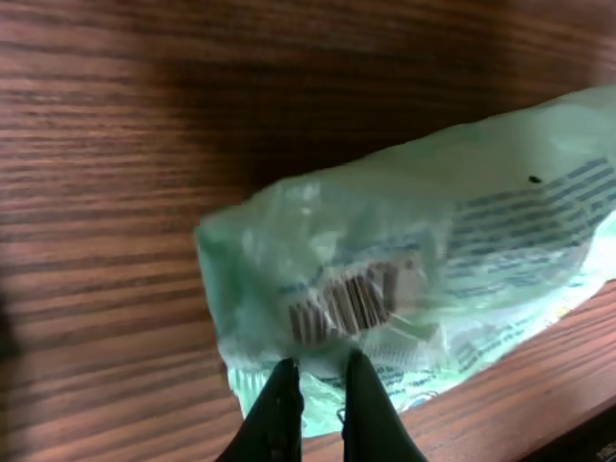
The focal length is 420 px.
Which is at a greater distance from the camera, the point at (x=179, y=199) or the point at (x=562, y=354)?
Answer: the point at (x=562, y=354)
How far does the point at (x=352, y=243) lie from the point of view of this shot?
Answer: 77 mm
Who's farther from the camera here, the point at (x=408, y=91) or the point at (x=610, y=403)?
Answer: the point at (x=610, y=403)
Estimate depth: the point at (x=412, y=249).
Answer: 78 mm
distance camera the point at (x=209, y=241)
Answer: 79 mm
